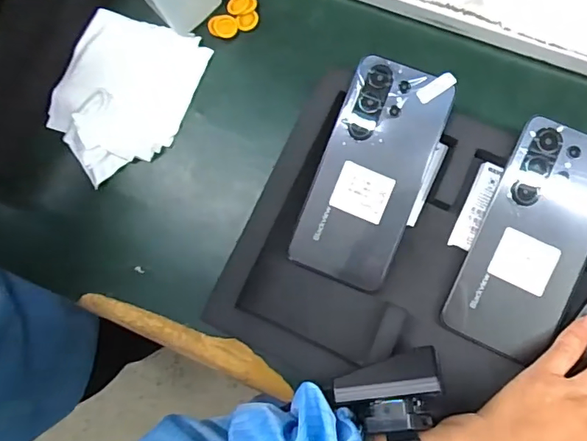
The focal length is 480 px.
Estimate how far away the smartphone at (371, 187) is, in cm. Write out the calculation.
Edge pixels: (411, 67), (330, 278)
Physical size across the line of sight ≈ 17.0 cm
Apparent size = sqrt((411 - 330)^2 + (278 - 67)^2) = 226 px
Distance from the camera = focal length * physical size / apparent size = 480 * 17.0 / 226 = 36.1 cm
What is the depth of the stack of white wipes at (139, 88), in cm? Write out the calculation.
Edge pixels: (166, 26), (93, 187)
Physical size across the line of sight ≈ 14.8 cm
Apparent size = sqrt((166 - 93)^2 + (187 - 26)^2) = 177 px
Distance from the camera = focal length * physical size / apparent size = 480 * 14.8 / 177 = 40.1 cm
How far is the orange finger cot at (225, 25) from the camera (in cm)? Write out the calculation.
Edge pixels: (207, 26), (238, 26)
Physical size across the line of sight ≈ 2.8 cm
Apparent size = 238 - 207 = 31 px
Distance from the camera = focal length * physical size / apparent size = 480 * 2.8 / 31 = 43.4 cm
